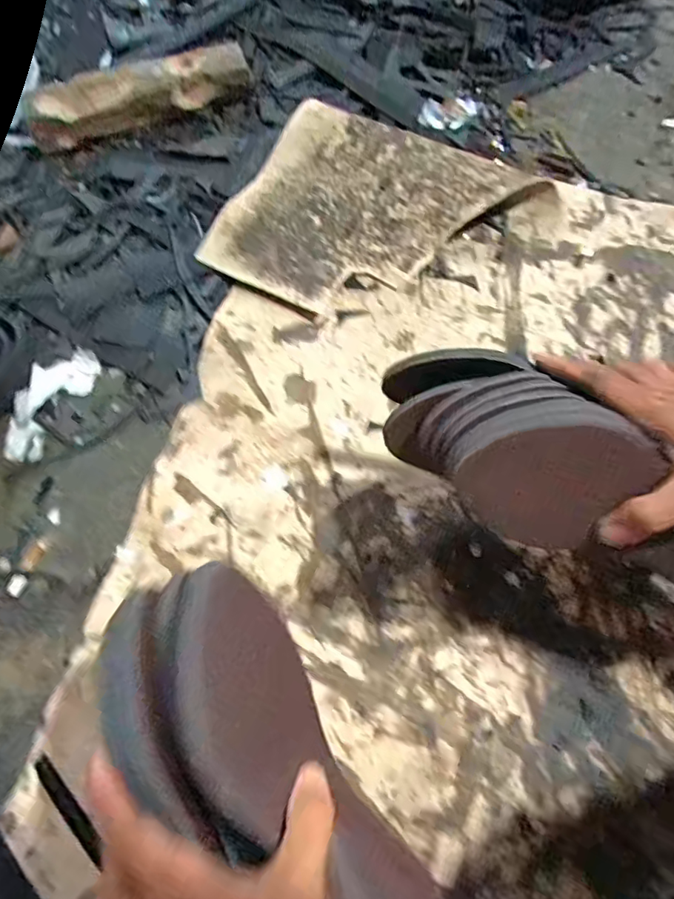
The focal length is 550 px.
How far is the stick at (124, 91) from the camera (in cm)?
66.3
